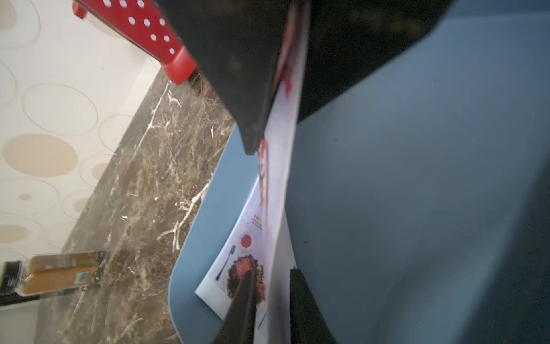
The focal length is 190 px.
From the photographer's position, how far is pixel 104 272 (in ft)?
1.088

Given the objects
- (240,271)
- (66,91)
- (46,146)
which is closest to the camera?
(240,271)

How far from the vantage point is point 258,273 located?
0.519 ft

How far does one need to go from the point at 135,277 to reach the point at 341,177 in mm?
311

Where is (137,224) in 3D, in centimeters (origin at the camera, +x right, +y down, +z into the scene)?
(-21.1, 7.7, 30.1)

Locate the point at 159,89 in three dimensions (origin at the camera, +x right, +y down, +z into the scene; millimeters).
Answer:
(-217, -150, 371)

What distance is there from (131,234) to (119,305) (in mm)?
93

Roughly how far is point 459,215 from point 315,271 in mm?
87

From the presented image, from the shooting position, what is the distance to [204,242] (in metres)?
0.173

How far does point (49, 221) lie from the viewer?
49.3 centimetres

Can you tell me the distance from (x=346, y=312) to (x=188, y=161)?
233mm

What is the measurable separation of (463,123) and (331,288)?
0.119 metres

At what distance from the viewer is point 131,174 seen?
357mm

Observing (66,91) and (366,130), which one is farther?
(66,91)

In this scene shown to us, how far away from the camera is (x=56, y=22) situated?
322 mm

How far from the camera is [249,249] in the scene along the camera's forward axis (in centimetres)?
16.9

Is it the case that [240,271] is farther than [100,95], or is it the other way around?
[100,95]

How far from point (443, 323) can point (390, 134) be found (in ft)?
0.323

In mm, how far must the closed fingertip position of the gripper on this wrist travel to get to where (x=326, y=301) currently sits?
55

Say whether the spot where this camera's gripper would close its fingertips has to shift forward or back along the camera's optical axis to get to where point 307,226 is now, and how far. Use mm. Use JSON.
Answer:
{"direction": "forward", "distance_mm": 49}

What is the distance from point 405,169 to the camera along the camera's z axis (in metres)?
0.118

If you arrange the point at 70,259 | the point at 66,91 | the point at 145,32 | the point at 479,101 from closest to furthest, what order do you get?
the point at 479,101, the point at 145,32, the point at 70,259, the point at 66,91

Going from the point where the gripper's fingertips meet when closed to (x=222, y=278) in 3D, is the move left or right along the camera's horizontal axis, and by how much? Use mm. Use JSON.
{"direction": "left", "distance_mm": 45}

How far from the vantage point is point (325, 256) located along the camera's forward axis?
13.2 centimetres

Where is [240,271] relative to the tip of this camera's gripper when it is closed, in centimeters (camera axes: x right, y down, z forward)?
(-2.8, 3.1, 7.2)

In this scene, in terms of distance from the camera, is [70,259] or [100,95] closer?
[70,259]

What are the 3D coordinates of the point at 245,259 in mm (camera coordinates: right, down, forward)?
(-23, 72, 168)
